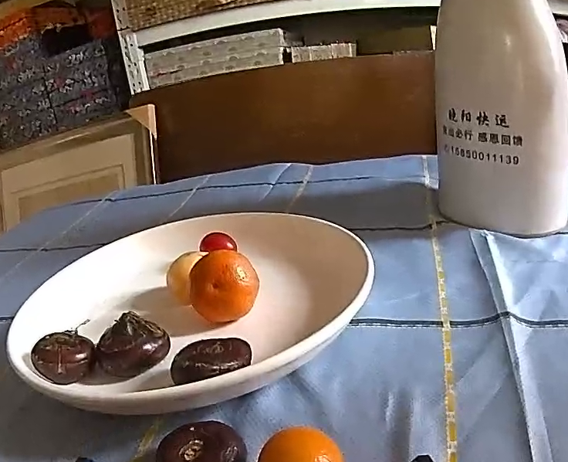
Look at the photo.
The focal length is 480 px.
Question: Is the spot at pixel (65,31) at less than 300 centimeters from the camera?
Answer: yes

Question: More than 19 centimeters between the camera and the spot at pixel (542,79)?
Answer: yes

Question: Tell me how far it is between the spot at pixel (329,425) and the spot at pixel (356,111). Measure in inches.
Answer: 42.5

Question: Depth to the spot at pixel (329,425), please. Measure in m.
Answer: 0.223

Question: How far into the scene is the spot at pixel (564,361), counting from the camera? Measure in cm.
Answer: 23.9

